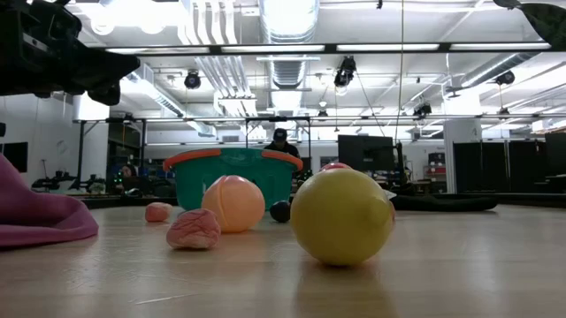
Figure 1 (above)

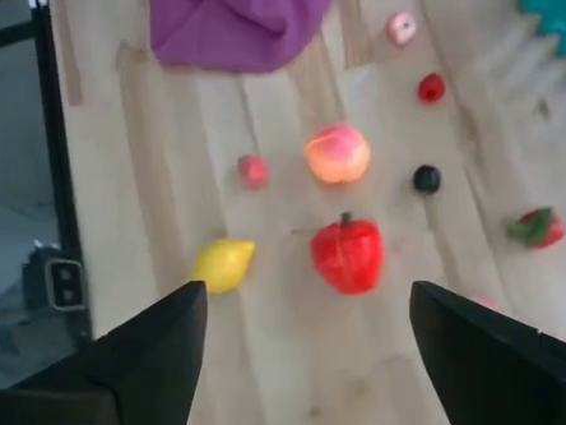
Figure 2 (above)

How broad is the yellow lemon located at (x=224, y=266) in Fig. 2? About 4.5 centimeters
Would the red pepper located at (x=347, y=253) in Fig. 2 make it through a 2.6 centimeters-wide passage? No
